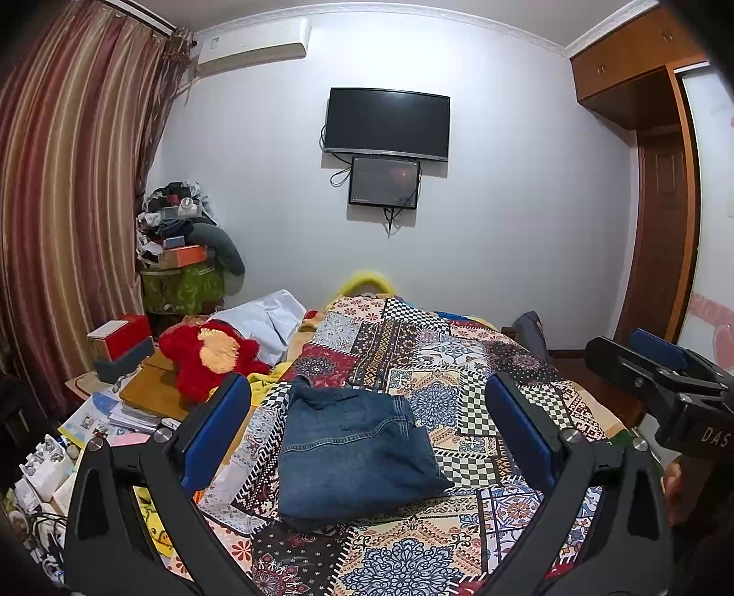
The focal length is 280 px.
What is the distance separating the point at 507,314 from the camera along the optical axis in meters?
1.829

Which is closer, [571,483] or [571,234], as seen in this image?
[571,483]

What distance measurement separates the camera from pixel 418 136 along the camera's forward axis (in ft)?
4.868

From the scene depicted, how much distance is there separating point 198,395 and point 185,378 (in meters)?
0.054

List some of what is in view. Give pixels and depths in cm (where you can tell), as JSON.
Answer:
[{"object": "patterned bedspread", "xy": [464, 362], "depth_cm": 68.0}, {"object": "white cloth", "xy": [271, 321], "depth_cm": 106.4}, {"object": "striped curtain", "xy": [73, 206]}, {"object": "wooden wardrobe", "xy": [652, 183]}, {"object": "red plush toy", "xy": [211, 357], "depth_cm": 63.0}]

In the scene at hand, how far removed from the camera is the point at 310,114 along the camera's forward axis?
152.2cm

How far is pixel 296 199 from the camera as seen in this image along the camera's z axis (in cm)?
169.2

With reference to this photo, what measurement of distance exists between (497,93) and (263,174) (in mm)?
1684

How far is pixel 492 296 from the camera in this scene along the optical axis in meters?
1.800

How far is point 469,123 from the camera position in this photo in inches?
58.43

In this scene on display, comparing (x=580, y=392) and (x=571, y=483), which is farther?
(x=580, y=392)

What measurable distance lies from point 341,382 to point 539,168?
1.864 metres

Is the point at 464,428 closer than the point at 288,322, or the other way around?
the point at 464,428

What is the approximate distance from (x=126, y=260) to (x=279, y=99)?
1.437m

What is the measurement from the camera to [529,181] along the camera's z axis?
156.0cm

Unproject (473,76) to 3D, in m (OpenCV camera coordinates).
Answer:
(0.712, -1.480, 1.372)

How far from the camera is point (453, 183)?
1.610 metres

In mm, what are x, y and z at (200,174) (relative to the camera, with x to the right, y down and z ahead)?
(-1210, -879, 1647)
